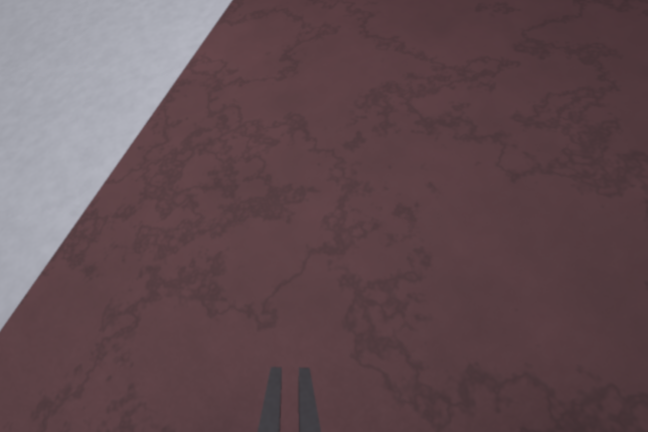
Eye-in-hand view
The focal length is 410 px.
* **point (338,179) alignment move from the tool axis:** Right by 3.1 cm; up by 1.9 cm.
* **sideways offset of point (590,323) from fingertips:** Right by 14.2 cm.
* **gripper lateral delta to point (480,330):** Right by 9.4 cm.
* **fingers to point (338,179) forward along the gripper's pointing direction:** 16.0 cm.
